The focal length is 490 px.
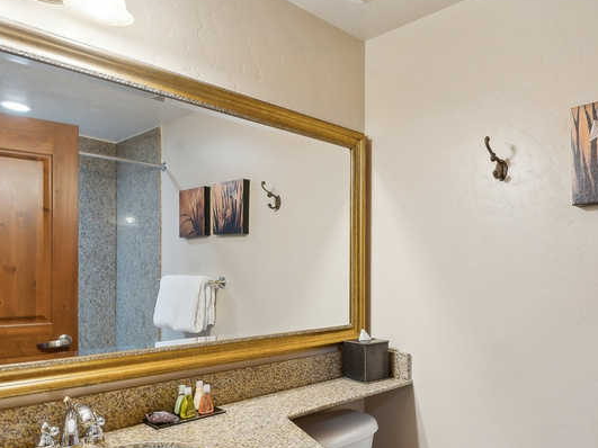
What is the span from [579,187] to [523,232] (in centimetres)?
23

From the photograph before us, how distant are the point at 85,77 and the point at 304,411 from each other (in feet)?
3.70

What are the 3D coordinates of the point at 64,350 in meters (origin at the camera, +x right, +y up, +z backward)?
(-0.60, -0.34, -1.38)

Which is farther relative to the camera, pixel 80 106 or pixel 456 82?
pixel 456 82

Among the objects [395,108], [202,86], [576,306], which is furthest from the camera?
[395,108]

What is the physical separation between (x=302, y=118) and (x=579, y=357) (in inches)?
50.0

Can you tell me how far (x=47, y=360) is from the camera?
1.34 metres

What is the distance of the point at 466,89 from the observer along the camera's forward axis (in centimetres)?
176

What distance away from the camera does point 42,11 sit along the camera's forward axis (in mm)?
1409

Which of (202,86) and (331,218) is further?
(331,218)

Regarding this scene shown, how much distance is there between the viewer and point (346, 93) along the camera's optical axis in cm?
208

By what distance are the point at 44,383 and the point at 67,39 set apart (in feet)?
2.85

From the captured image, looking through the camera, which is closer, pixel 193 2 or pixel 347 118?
pixel 193 2

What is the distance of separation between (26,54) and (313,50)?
38.2 inches

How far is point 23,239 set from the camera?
134cm

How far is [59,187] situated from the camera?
1405 mm

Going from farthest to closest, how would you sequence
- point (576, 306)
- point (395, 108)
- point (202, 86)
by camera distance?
point (395, 108), point (202, 86), point (576, 306)

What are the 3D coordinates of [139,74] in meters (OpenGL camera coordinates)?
(-0.43, 0.40, -1.53)

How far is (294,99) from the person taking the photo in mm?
1897

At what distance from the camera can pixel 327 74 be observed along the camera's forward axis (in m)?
2.01

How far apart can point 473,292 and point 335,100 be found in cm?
94

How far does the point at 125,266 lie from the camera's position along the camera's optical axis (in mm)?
1481

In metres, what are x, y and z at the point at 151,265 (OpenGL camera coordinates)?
(-0.42, -0.13, -1.52)
